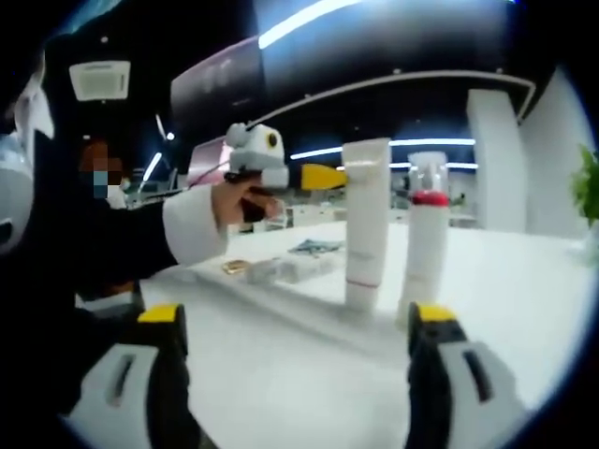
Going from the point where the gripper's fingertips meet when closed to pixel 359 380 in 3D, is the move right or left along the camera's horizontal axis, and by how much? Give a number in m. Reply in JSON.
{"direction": "right", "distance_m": 0.033}

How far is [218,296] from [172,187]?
4.812ft

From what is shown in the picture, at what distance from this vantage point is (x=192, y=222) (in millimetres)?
263

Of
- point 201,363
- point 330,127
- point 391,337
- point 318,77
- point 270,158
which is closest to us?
point 201,363

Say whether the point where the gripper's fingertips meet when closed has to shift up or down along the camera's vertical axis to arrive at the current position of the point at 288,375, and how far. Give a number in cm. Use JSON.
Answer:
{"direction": "down", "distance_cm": 5.8}

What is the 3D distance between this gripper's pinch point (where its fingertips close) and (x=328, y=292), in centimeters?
14.0

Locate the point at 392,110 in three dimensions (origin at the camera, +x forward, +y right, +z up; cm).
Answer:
(301.1, 180.9, 213.2)

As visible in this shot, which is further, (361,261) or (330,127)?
(330,127)

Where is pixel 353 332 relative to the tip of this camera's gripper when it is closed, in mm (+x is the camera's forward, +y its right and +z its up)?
(36, 42, -53)

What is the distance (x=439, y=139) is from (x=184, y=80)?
191.07 inches

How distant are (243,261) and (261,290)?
14.1cm

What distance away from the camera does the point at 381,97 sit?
2.706 metres

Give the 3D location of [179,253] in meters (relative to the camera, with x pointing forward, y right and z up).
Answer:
(0.269, -0.190, -0.051)

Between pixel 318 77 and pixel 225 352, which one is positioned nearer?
pixel 225 352

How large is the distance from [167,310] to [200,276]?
0.243 m

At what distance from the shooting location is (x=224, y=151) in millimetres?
788

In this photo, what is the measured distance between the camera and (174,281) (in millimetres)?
269

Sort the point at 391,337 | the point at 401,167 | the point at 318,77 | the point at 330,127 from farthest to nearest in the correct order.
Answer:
the point at 401,167 > the point at 330,127 > the point at 318,77 > the point at 391,337

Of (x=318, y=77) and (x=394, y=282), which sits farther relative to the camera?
(x=318, y=77)

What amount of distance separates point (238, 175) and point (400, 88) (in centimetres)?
339.7

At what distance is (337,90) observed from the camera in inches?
101.03

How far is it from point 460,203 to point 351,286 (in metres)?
5.579

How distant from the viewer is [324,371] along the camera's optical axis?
0.378 ft

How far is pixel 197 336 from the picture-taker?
148 millimetres

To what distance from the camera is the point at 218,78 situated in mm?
652

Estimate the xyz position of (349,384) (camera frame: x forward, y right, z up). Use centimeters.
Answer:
(9.9, 3.6, -11.5)

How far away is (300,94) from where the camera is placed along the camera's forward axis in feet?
9.268
